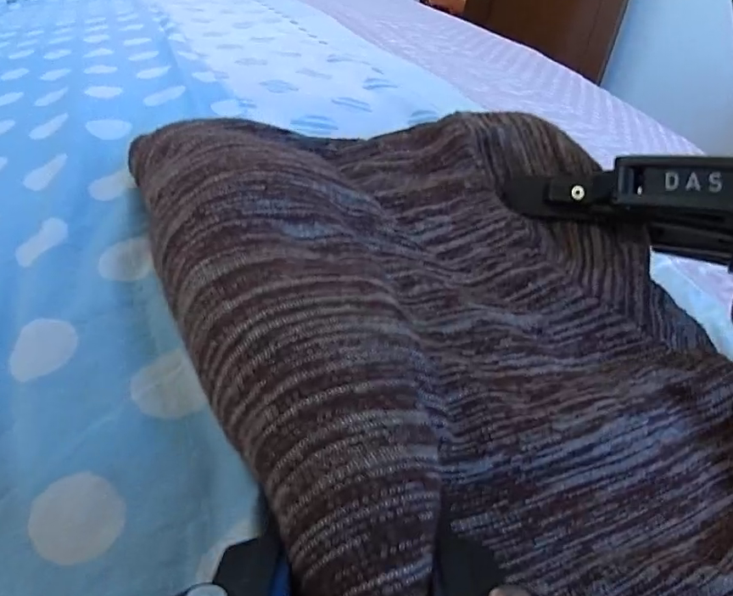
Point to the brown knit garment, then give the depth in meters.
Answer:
[372,334], 0.122 meters

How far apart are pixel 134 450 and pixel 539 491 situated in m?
0.12

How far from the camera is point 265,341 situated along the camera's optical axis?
0.376ft

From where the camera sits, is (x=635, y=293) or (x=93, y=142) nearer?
(x=635, y=293)

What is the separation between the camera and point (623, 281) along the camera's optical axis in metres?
0.19

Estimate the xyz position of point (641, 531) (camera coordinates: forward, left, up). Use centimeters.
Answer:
(12.6, -8.3, -6.6)

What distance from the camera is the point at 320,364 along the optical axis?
11.0cm

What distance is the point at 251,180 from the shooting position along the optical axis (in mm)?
159

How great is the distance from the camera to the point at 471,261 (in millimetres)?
192

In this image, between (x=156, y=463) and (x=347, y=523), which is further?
(x=156, y=463)

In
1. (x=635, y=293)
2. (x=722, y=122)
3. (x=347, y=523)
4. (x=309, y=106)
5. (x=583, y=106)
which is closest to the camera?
(x=347, y=523)

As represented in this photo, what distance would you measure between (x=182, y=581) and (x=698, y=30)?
2.37 metres

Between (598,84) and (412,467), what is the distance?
8.064 feet

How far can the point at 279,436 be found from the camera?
3.95 inches

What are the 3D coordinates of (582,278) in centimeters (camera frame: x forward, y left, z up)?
(18.8, -8.3, 0.9)

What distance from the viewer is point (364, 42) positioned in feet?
1.81

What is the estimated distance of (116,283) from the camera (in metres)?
0.19

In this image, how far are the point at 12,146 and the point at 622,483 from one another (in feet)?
1.26
